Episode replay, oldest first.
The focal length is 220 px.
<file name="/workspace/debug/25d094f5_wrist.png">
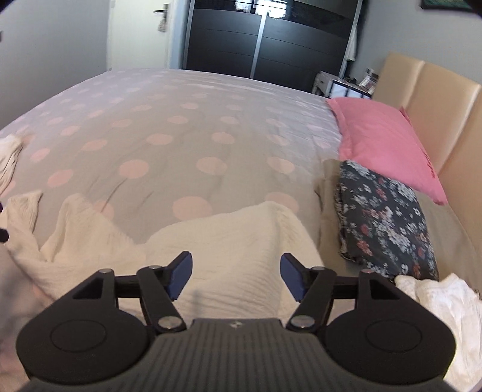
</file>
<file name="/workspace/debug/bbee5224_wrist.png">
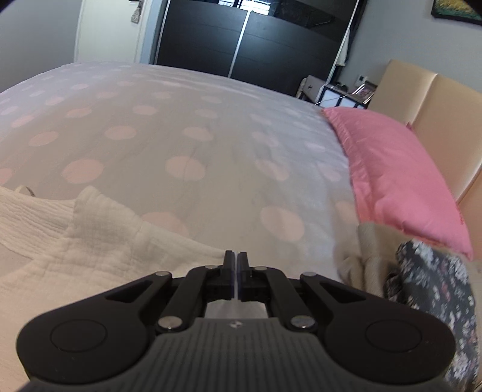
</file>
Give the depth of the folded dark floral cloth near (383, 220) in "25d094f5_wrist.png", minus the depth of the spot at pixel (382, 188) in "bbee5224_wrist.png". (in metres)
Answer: -0.108
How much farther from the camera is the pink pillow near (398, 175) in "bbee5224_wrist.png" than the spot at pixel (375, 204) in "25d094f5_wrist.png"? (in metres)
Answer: 0.092
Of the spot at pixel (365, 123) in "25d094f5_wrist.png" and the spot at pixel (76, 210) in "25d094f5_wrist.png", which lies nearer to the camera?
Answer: spot at pixel (76, 210) in "25d094f5_wrist.png"
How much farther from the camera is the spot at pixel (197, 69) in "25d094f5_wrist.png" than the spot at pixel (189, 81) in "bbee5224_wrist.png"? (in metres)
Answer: 1.326
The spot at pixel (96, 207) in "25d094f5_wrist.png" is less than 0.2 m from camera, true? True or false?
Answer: False.
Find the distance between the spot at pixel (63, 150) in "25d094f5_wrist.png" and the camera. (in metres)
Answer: 0.483
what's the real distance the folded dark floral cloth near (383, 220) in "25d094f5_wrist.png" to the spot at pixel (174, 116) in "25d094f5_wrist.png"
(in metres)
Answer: 0.683
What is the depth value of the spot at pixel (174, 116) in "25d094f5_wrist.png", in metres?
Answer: 0.714
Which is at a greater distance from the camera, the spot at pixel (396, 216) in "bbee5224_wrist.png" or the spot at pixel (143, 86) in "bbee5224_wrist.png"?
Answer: spot at pixel (143, 86) in "bbee5224_wrist.png"
